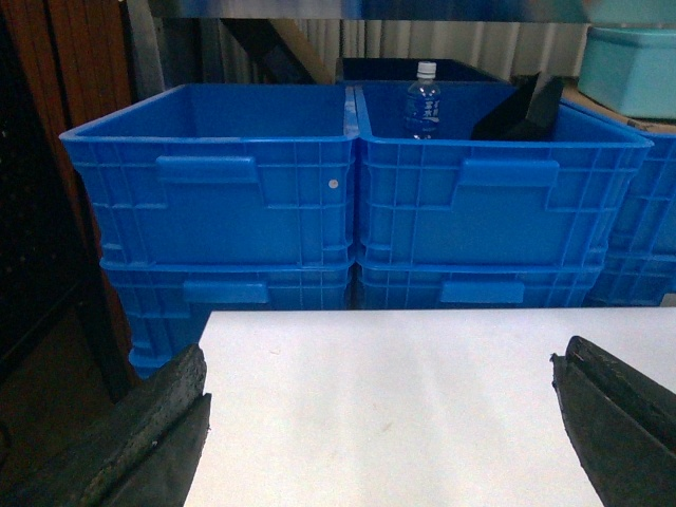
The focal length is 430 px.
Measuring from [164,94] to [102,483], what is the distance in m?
0.723

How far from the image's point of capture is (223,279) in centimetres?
51.6

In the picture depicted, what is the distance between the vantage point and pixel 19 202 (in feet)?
2.597

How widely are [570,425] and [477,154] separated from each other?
38.6 cm

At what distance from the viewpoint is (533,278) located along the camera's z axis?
53.2cm

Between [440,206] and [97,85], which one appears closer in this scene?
[440,206]

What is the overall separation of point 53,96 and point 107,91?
4.57 inches

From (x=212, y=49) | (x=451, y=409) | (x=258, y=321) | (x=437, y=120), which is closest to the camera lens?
(x=451, y=409)

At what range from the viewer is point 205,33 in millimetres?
1012

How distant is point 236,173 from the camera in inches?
17.19

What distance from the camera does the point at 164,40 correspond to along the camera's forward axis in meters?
0.698

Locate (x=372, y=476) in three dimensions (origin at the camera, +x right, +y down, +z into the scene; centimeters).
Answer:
(1.9, 17.1, 33.9)

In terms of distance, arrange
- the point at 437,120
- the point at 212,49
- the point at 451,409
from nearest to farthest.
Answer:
1. the point at 451,409
2. the point at 437,120
3. the point at 212,49

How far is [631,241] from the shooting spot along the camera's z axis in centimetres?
54.5

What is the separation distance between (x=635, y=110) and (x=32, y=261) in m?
1.044

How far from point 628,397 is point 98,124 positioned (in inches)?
22.17

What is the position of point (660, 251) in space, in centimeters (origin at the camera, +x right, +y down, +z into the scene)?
(40.7, -1.4, 55.3)

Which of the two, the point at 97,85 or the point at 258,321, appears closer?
the point at 258,321

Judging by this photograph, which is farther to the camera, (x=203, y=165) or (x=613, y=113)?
(x=613, y=113)

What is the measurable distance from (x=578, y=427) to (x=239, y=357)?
15.82 inches

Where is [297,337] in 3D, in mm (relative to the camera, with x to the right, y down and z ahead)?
(-58, 85, 485)

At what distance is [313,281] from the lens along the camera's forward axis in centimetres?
52.3

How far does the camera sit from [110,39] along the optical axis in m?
0.732
